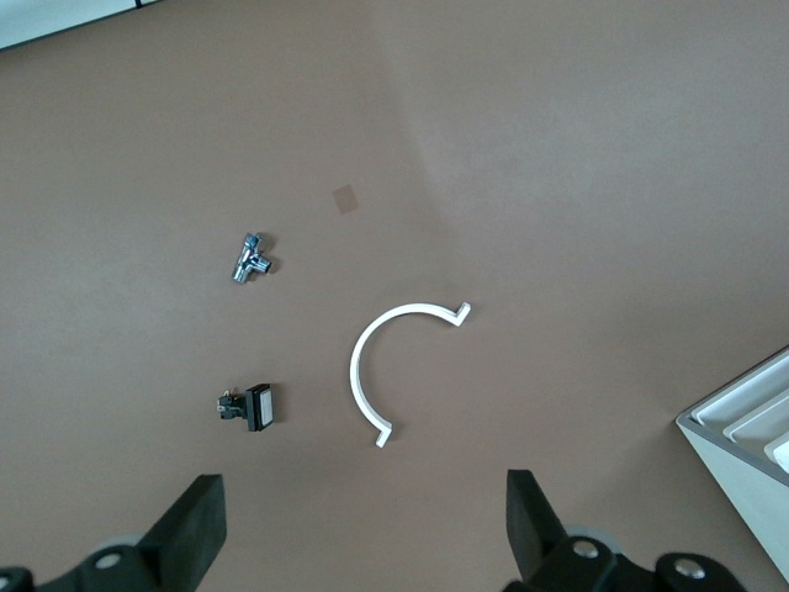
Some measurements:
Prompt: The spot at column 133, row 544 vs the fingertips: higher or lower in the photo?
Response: In the photo, the spot at column 133, row 544 appears lower than the fingertips.

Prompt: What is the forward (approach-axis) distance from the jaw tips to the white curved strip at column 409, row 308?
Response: I'd say 40.5 centimetres.

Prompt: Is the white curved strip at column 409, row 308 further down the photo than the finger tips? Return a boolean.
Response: False.

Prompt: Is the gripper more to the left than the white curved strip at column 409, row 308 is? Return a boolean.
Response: true

